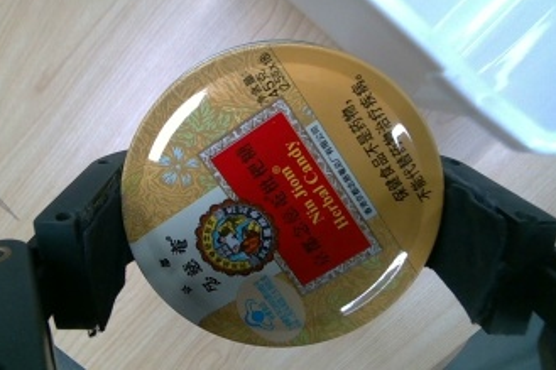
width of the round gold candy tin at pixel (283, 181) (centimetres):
6
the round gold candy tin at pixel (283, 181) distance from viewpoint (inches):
3
